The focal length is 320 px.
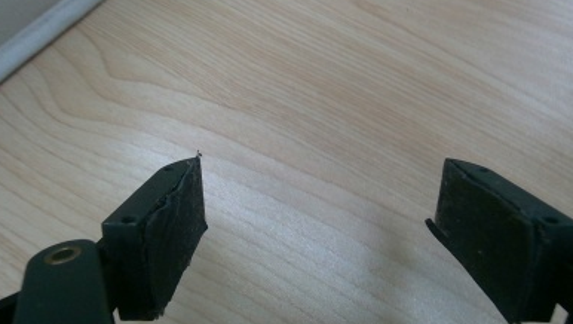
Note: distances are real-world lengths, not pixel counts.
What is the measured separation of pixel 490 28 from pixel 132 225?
19.3cm

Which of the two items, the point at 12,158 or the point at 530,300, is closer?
the point at 530,300

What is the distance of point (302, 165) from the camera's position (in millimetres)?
132

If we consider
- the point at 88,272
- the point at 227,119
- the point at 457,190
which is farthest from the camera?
the point at 227,119

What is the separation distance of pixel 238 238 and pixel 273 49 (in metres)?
0.09

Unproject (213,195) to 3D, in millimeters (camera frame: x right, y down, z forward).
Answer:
(-28, 13, 125)

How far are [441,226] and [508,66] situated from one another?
0.366 ft

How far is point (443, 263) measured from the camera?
118mm

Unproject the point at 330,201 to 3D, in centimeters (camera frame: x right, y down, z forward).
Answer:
(1.7, 1.5, 12.6)

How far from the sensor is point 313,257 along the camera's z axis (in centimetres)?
11.7

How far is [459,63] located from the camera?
15.7 cm

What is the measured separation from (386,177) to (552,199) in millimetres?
70

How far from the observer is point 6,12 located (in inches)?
5.31

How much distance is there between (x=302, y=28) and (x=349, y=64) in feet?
0.10

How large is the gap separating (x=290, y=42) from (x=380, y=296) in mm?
120

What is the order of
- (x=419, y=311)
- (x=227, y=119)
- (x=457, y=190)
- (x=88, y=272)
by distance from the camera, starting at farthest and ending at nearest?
(x=227, y=119) → (x=419, y=311) → (x=457, y=190) → (x=88, y=272)

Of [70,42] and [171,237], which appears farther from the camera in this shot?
[70,42]

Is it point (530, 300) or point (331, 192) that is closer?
point (530, 300)

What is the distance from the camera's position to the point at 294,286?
11.3 cm

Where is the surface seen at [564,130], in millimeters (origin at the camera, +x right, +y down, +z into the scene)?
(128, -15, 144)

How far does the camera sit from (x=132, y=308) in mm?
66

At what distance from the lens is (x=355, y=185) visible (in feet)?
0.42

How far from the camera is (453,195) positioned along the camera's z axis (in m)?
0.09
